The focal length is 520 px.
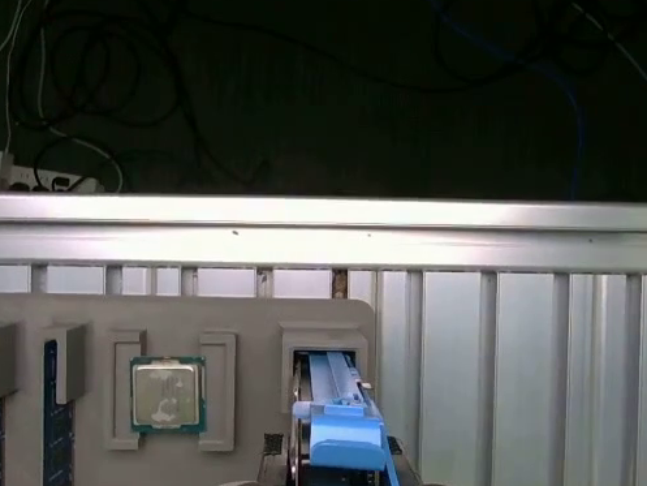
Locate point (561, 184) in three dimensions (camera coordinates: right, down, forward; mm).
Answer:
(524, -129, 1150)

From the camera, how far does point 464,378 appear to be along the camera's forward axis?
0.912 feet

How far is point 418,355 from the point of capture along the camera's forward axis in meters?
0.277

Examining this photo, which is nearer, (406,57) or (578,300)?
(578,300)

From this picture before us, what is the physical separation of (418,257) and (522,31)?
1.053 meters

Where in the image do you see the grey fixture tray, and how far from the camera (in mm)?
(151, 317), 261 mm

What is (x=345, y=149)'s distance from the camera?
1.119 m

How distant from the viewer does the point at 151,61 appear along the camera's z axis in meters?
1.100

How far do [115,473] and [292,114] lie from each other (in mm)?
943

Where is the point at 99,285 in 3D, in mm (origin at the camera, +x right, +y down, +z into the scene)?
(-119, 23, 267)

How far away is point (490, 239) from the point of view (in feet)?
0.921

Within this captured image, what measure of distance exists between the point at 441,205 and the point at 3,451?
263 millimetres

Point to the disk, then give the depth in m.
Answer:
(344,439), 0.119 m

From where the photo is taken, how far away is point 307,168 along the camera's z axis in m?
1.113

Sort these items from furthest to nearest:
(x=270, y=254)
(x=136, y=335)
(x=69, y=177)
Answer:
(x=69, y=177) → (x=270, y=254) → (x=136, y=335)

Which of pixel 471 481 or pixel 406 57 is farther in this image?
pixel 406 57

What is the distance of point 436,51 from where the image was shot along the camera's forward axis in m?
1.131

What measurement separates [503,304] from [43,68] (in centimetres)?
114.9

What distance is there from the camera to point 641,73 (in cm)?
115.8
